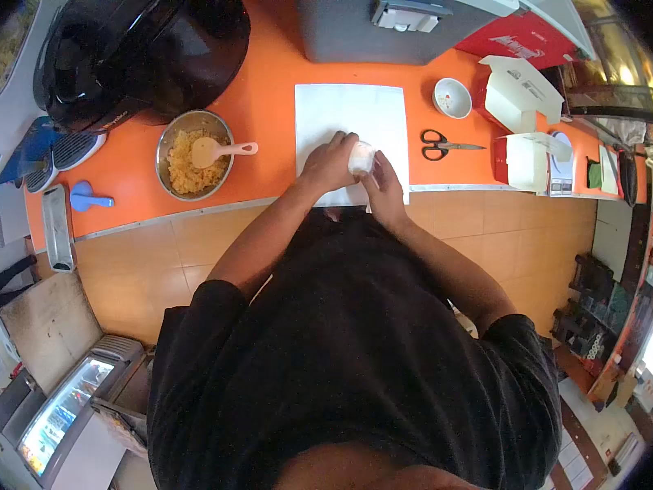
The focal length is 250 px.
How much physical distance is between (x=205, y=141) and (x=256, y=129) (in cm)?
13.9

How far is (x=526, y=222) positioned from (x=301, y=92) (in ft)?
5.659

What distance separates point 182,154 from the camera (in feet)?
1.554

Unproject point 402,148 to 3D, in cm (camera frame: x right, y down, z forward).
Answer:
(17.4, -21.8, 52.0)

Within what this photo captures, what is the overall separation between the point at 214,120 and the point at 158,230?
3.779 feet

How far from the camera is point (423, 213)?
1420mm

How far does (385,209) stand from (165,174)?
0.470 metres

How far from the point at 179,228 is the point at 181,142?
973 millimetres

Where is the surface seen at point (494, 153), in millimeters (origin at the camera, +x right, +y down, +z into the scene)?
(449, -243, 523)

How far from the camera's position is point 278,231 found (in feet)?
1.260

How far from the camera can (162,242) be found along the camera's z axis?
130.5 centimetres

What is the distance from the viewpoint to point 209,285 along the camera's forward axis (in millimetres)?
328

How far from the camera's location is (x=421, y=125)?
0.516 metres

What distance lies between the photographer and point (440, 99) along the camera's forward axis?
1.604 ft

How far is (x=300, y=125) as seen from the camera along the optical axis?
0.503 metres

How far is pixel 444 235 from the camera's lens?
1.407 m

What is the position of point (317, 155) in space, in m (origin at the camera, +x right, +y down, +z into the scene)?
(-0.015, -0.166, 0.446)
